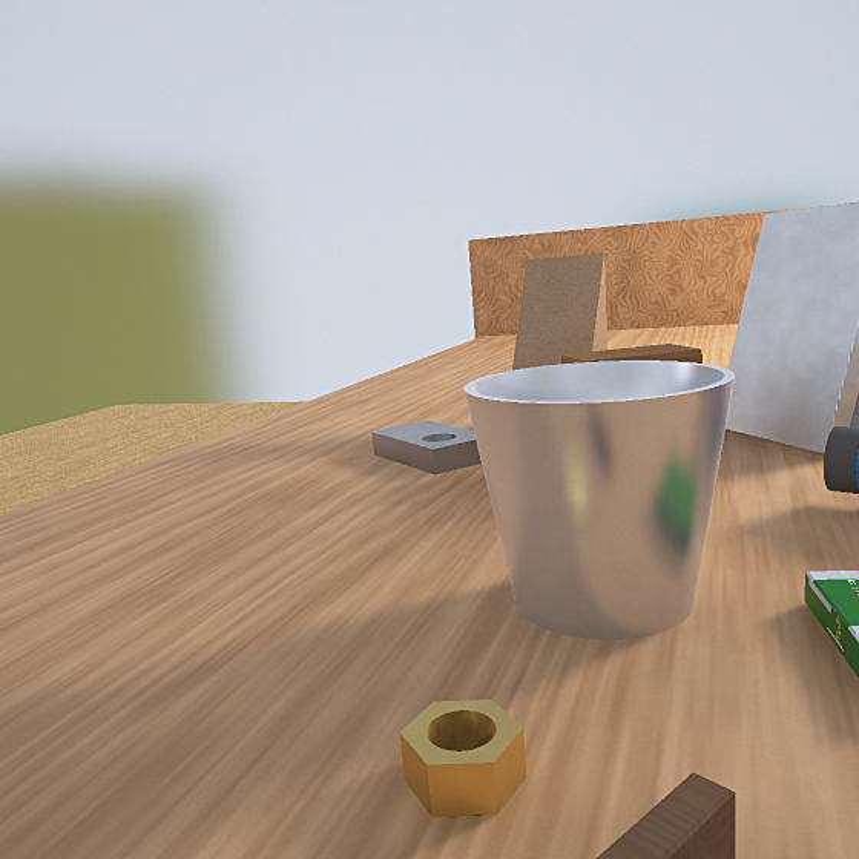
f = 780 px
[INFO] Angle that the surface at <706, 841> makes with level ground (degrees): 90
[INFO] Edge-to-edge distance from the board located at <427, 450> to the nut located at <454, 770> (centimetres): 27
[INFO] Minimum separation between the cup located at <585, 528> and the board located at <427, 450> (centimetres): 16
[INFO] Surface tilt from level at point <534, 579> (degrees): 80
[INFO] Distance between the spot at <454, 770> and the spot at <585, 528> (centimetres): 9
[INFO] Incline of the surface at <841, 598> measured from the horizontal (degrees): 1
